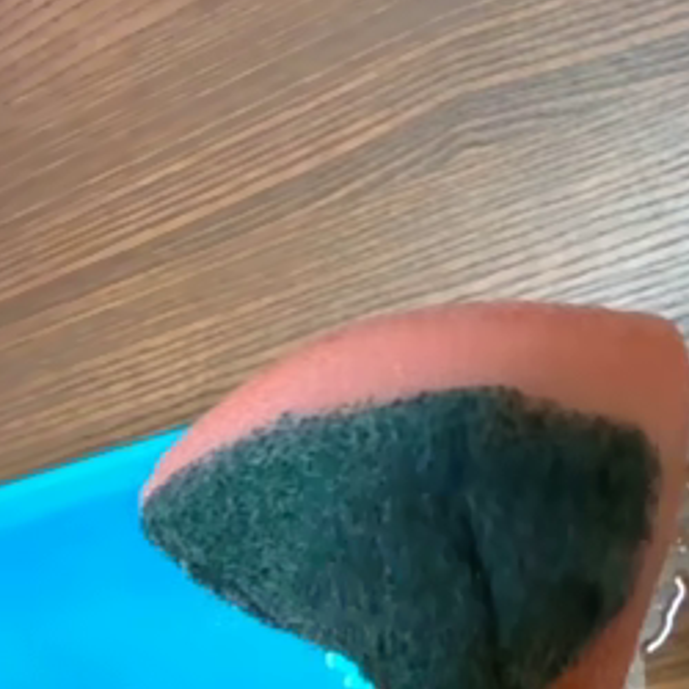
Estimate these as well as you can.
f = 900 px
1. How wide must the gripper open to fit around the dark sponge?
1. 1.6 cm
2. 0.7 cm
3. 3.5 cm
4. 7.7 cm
3
